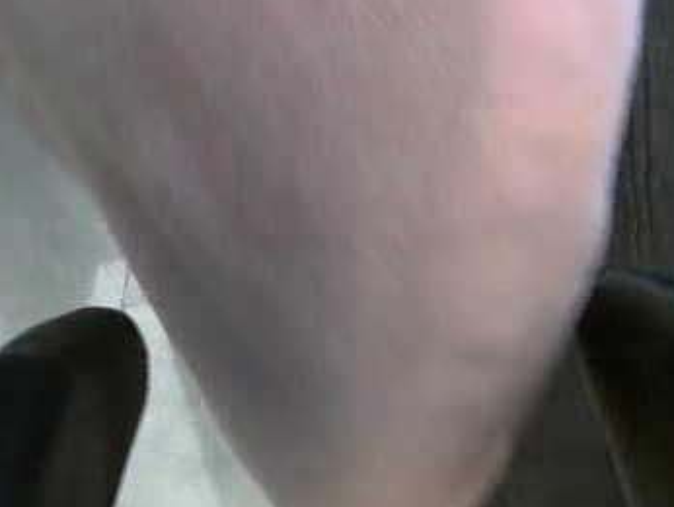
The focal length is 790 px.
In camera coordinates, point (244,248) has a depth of 80 mm.
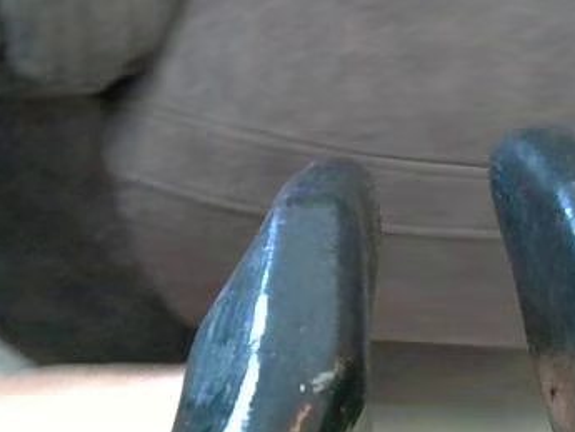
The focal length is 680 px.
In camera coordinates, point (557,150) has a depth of 76 mm.
